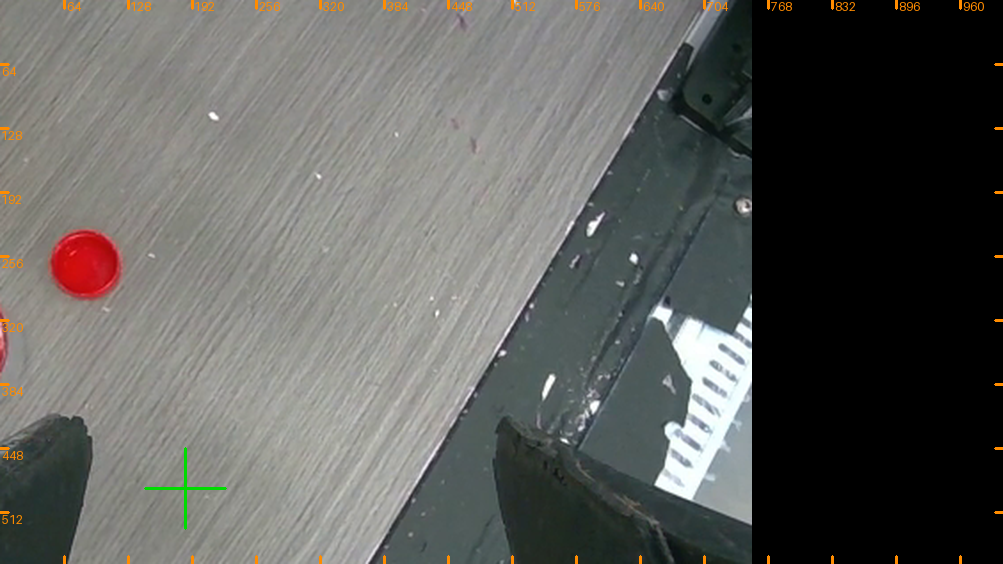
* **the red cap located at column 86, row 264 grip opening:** 0.033 m.
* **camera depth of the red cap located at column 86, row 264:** 0.335 m.
